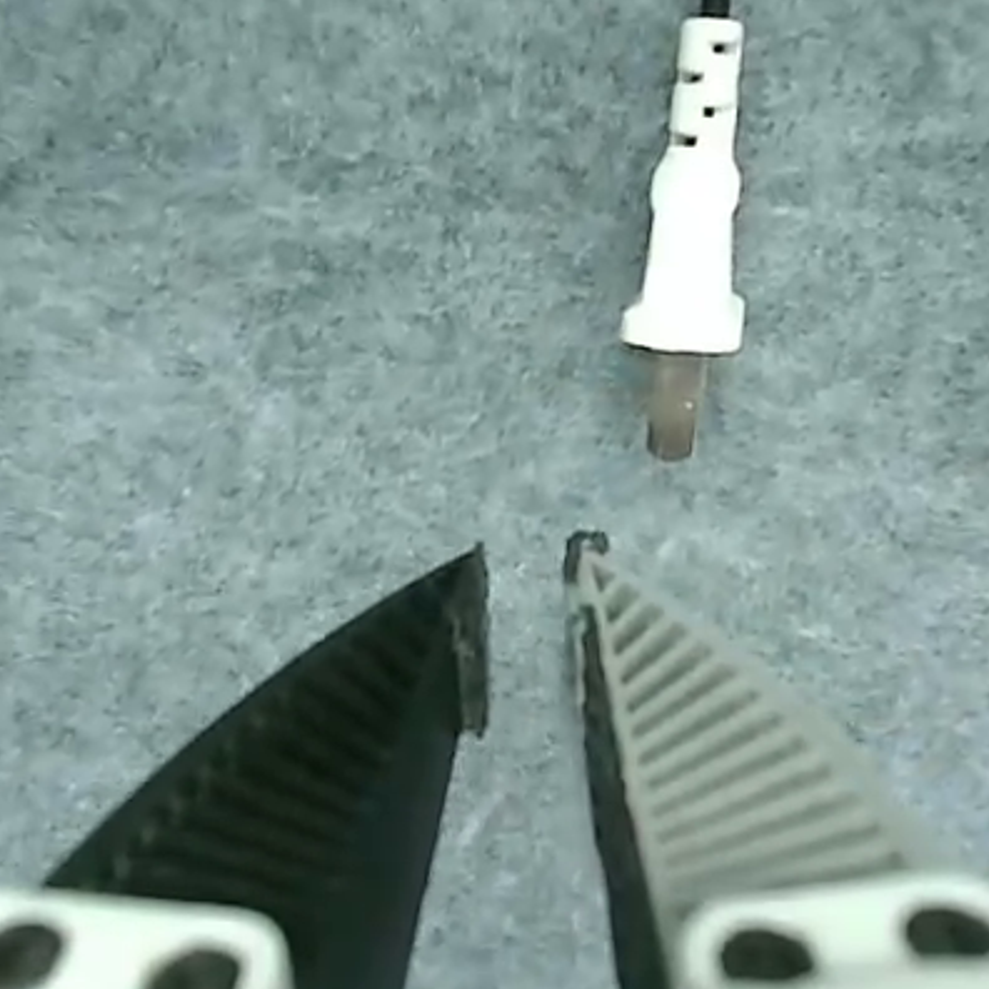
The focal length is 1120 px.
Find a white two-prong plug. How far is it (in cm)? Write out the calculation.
Position in the image: (688, 310)
Opposite edges: (683, 26), (683, 353)
Span in the image = 353 - 26 = 327 px
Actual span: about 3.8 cm
Depth = focal length * actual span / span in the image = 1120 * 3.8 / 327 = 13.0 cm
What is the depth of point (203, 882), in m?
0.08
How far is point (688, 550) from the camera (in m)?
0.17
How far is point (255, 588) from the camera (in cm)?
17.7
